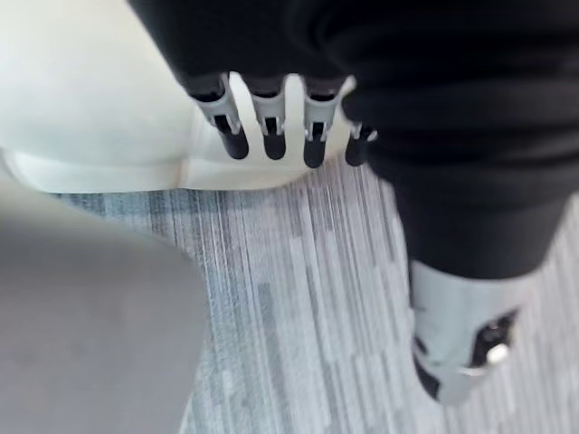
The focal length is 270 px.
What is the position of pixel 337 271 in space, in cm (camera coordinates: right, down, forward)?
(10.0, 11.2, 66.3)

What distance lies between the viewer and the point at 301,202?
661 mm

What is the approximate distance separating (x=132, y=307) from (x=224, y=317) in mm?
426

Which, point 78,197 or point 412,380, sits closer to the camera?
point 78,197

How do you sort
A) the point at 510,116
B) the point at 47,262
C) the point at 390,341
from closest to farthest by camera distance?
1. the point at 510,116
2. the point at 47,262
3. the point at 390,341

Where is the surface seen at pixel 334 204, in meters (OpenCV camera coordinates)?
(0.096, -0.053, 0.701)

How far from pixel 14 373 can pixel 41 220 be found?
6.0cm

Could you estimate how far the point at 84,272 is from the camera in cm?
11.8

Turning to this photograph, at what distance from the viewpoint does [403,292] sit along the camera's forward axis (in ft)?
2.416

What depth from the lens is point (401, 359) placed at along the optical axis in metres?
0.691

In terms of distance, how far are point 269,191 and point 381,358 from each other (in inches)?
19.11

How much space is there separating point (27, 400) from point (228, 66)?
13.3cm

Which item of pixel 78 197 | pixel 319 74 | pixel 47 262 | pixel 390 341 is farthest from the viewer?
pixel 390 341

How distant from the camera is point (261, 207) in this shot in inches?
24.13

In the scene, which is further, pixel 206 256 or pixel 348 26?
pixel 206 256

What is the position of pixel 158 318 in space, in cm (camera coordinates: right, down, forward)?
(-7.6, 5.1, 15.0)

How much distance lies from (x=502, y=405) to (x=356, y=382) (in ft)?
1.762

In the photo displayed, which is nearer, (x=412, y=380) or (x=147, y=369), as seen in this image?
(x=147, y=369)

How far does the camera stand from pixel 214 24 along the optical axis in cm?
7.1

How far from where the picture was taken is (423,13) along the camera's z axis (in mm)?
39

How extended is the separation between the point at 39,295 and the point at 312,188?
1.991 feet

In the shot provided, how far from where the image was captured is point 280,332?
573mm

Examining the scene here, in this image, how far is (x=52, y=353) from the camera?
0.337ft
